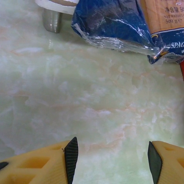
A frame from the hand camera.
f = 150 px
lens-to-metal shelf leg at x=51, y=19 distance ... 0.184 metres
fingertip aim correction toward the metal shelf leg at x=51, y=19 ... 0.077 metres to the left, 0.061 metres up
